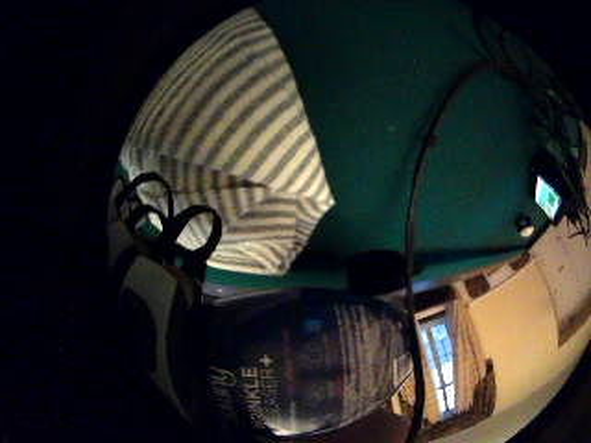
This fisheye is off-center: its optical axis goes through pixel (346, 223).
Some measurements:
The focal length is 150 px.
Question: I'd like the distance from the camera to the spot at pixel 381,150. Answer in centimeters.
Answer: 11.1

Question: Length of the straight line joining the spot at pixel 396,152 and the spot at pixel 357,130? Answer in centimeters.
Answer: 3.7

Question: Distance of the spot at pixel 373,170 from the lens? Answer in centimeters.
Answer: 12.3

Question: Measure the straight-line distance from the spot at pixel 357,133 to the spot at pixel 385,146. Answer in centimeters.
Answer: 2.5

